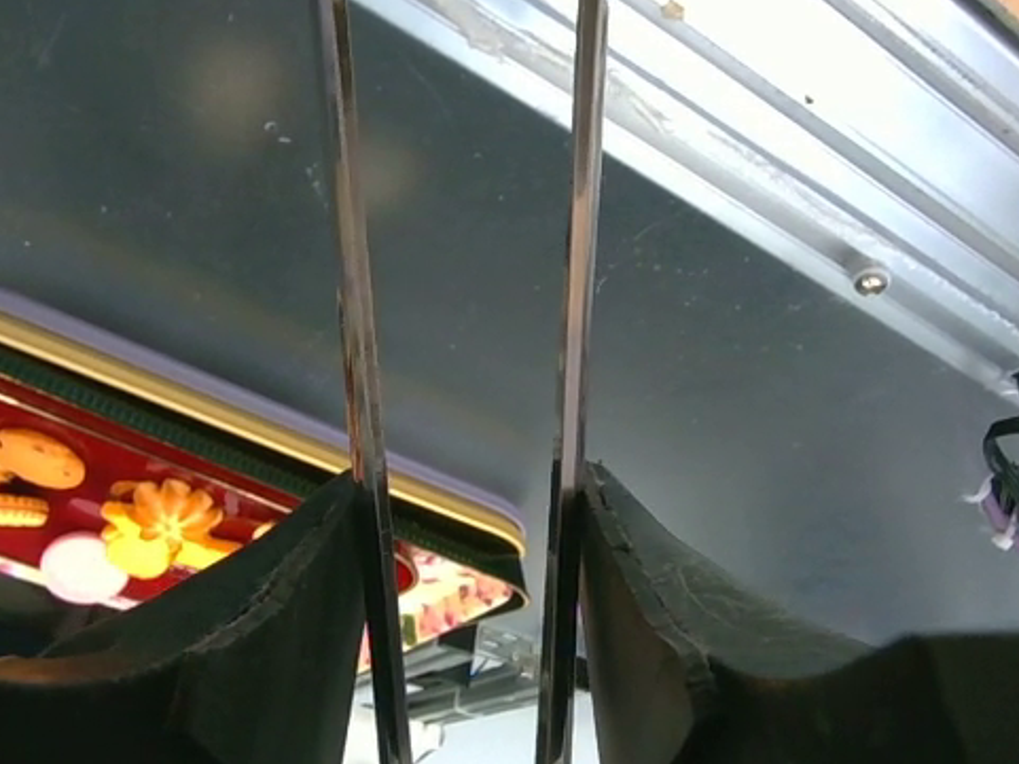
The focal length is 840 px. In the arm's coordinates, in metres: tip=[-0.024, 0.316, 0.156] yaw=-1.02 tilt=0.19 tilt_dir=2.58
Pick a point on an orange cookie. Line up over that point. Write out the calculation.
Orange cookie: at (41, 460)
Spot straight below the gripper: (564, 53)
Gap right in the picture ≈ -0.223 m
Gap up in the picture ≈ -0.193 m
Picture right, in the arm's axes = (cos(yaw), sin(yaw)) = (cos(-1.02), sin(-1.02)) = (0.523, -0.852)
Picture up, in the arm's axes = (-sin(yaw), cos(yaw)) = (0.852, 0.523)
Move = gap right × picture right + gap up × picture up = -0.223 × (0.523, -0.852) + (-0.193) × (0.852, 0.523) = (-0.281, 0.089) m
New position = tip + move = (-0.024, 0.316) + (-0.281, 0.089) = (-0.305, 0.405) m
Distance to move = √((-0.281)² + 0.089²) = 0.295 m
Lined up already (within 0.02 m)? 0.295 ≥ 0.02, so no
